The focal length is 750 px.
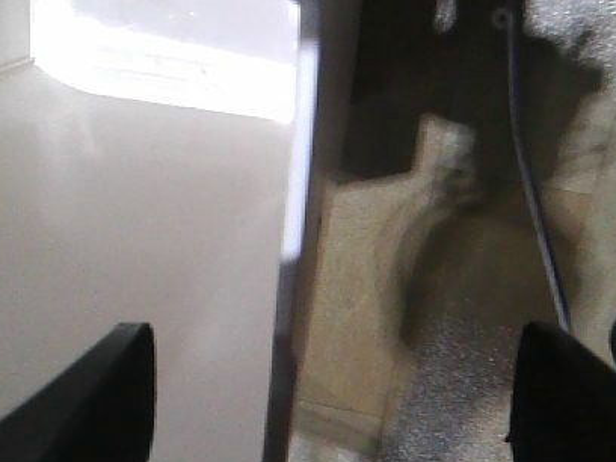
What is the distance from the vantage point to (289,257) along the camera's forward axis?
0.171 meters

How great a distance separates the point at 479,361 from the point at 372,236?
0.493ft

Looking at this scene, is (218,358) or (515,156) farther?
(515,156)

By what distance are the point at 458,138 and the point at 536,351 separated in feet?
1.684

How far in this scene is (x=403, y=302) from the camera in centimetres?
66.6

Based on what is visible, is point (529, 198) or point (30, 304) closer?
point (30, 304)

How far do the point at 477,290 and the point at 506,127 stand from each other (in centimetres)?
14.6

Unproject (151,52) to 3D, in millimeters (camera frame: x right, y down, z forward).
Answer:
(-124, -142, 595)

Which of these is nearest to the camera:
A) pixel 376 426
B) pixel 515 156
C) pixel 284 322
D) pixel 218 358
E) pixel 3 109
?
pixel 284 322

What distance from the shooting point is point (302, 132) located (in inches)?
6.44

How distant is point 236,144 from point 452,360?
0.288 m

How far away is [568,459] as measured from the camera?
0.321ft

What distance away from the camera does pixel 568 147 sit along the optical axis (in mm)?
593

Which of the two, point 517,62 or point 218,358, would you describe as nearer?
point 218,358

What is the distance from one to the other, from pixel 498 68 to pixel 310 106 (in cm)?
45.4

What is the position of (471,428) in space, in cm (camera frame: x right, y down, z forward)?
(15.2, 18.2, 69.9)

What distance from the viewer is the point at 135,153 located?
507 millimetres

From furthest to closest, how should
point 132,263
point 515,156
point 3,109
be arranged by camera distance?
1. point 515,156
2. point 3,109
3. point 132,263

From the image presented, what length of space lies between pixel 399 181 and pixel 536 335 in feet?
1.710

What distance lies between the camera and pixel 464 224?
24.79 inches

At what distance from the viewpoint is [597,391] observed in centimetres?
9.4

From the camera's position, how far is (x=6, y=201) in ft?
1.345

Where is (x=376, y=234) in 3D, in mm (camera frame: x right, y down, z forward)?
(60, 3, 649)
